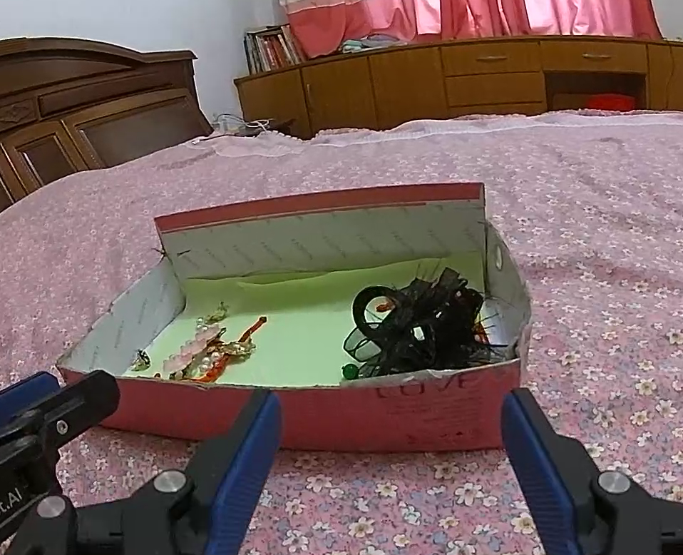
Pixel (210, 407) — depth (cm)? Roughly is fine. ~21 cm.
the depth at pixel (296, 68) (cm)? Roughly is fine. ~220 cm.
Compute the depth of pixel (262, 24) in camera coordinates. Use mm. ~2403 mm.
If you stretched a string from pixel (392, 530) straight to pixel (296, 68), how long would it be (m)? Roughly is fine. ~2.40 m.
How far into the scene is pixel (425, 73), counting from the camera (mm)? ~2040 mm.
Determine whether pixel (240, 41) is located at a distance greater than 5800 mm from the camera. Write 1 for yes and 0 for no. 0
